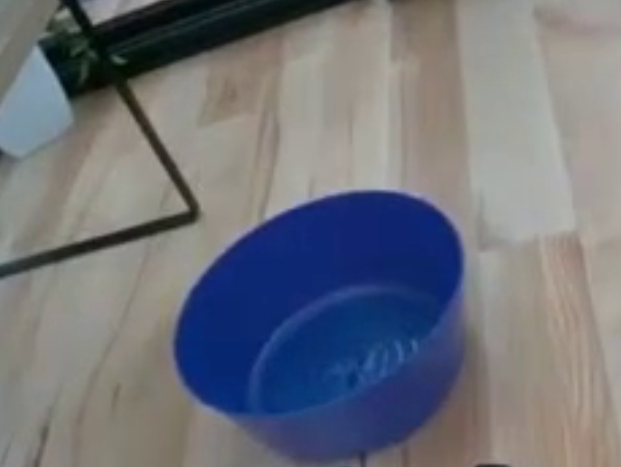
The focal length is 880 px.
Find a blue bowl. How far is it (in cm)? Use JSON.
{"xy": [318, 324], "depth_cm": 40.1}
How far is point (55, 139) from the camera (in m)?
0.650
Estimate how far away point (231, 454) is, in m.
0.370
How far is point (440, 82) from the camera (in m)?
0.508
